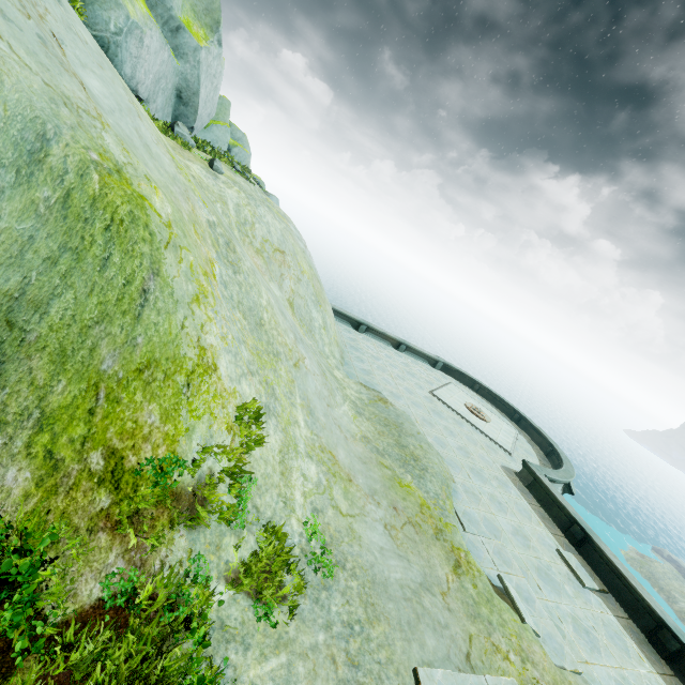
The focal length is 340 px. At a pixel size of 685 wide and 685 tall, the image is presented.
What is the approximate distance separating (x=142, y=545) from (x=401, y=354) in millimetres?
23036

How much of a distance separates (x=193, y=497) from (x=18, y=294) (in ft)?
11.6

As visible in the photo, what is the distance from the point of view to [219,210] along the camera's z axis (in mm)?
11883

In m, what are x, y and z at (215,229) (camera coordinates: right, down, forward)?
(-2.94, -2.62, 7.95)

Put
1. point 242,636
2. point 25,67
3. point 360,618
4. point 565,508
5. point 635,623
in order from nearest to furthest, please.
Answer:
1. point 25,67
2. point 242,636
3. point 360,618
4. point 635,623
5. point 565,508

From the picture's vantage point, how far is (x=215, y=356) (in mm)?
6055

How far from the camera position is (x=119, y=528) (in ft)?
14.5

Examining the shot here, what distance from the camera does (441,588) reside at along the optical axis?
304 inches

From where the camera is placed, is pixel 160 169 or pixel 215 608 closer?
pixel 215 608

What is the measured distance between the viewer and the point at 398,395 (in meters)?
18.5

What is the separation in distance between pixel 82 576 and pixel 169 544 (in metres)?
1.02

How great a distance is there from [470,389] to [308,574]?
24.7 m

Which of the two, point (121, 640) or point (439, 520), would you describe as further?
point (439, 520)

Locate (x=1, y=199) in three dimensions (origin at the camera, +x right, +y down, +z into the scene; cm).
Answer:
(-381, -160, 383)

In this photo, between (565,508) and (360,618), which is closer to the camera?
(360,618)

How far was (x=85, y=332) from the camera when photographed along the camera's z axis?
436 centimetres

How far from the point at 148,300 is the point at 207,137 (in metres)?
19.2

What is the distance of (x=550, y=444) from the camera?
902 inches

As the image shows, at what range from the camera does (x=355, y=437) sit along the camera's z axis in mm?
11250

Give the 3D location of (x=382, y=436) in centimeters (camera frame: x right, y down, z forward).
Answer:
(147, 343, 1253)

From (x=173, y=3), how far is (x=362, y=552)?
20960 millimetres

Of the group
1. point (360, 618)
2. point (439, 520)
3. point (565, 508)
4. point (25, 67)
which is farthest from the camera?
point (565, 508)

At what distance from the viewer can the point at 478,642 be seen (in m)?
6.95
